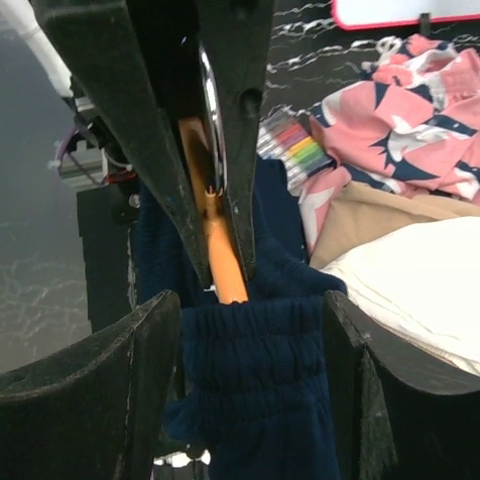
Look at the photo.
Q: If someone looks at this photo as it is, which side, left or right, should they search for the pink patterned garment seen at (418, 111)?
A: Right
Q: Would rotating the camera to the left push the pink patterned garment seen at (418, 111) further from the centre of view?
A: Yes
